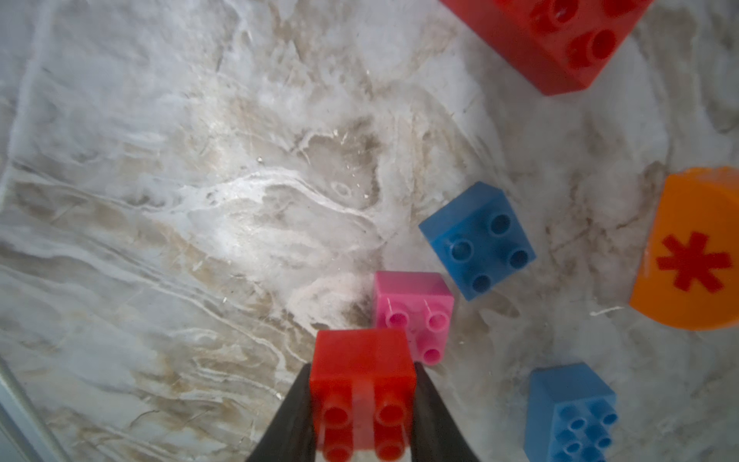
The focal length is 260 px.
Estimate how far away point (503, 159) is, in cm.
10.9
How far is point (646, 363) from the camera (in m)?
0.150
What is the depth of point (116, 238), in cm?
11.2
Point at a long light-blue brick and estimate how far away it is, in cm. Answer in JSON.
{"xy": [572, 412], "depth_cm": 12.9}
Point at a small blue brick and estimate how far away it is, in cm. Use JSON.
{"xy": [478, 239], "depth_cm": 9.9}
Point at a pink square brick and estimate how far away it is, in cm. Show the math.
Pixel: (415, 308)
Edges: (375, 317), (450, 319)
Apparent size = √((450 − 375)² + (319 − 317)²) = 75 px
Physical size ≈ 3.1 cm
Distance from the camera = focal length × physical size / apparent size = 260 × 3.1 / 75 = 10.7 cm
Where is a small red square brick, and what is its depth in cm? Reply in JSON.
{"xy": [361, 359], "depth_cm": 8.1}
